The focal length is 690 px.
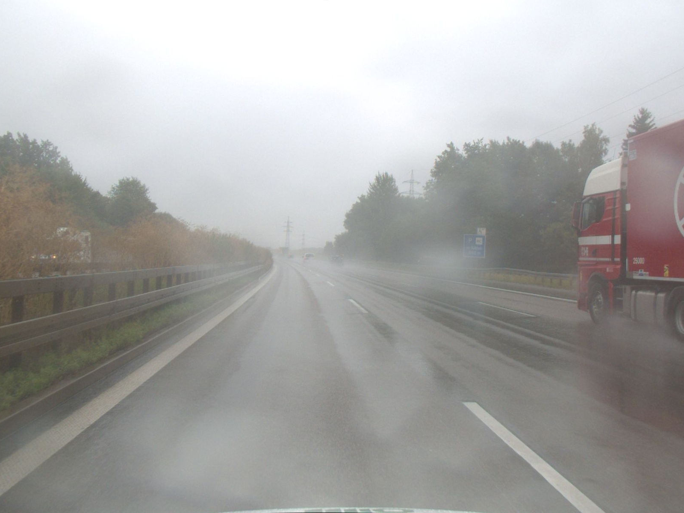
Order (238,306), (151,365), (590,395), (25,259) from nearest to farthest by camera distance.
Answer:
(590,395) < (25,259) < (151,365) < (238,306)

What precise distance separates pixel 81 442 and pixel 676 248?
11565mm

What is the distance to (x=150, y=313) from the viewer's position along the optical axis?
13718 mm

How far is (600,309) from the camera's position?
16.7 metres

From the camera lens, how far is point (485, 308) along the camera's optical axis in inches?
2506

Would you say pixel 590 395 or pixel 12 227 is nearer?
pixel 590 395

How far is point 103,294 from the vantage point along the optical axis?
13.5 m

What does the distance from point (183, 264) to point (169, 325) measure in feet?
28.1

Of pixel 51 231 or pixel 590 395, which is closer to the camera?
pixel 590 395

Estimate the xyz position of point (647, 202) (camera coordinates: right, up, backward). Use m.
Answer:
(6.35, 1.07, -14.54)

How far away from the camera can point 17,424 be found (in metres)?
5.83

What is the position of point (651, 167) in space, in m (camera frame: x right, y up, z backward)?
(6.58, 1.80, -14.86)

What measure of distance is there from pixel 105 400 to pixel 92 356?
5.45ft

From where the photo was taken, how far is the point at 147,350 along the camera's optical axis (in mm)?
10606

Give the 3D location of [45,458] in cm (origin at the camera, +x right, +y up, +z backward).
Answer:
(-223, -145, -513)

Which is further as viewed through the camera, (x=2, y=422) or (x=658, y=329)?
(x=658, y=329)

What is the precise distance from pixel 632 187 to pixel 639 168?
41 cm

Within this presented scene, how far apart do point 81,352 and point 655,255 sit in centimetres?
1106

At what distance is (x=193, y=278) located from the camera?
21.3 meters

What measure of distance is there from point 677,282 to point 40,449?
11819 mm

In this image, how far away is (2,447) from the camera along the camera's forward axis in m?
5.45

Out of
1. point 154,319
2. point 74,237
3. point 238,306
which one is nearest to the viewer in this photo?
point 74,237

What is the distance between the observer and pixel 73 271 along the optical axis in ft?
37.6
